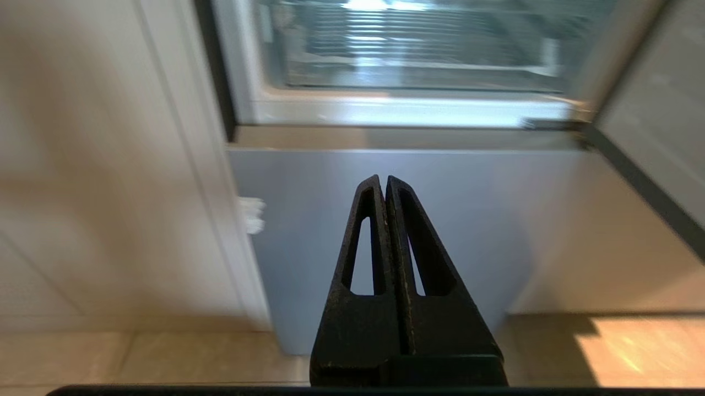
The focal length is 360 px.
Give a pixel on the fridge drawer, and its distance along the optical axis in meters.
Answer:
(413, 72), 0.585 meters

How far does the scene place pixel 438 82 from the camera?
0.582m

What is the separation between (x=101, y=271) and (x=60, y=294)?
18.7cm

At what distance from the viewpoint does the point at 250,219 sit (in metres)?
0.642

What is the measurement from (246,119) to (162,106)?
13.6 cm

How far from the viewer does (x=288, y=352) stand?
1.076 m

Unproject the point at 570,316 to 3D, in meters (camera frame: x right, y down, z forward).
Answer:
(0.748, 0.414, 1.219)

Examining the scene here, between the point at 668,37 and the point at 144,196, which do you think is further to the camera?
the point at 144,196

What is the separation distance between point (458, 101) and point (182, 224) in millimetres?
616

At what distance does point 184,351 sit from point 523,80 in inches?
46.54

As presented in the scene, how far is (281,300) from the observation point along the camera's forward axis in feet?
2.784

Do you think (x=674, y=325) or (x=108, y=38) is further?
(x=674, y=325)

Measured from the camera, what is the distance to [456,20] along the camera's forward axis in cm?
53.7

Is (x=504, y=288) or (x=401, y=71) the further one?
(x=504, y=288)

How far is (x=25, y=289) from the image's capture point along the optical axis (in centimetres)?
93.9

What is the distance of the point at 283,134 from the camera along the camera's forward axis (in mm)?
564

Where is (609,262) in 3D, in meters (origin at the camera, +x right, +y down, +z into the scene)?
(0.670, 0.173, 0.926)

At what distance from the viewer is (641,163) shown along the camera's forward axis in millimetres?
461
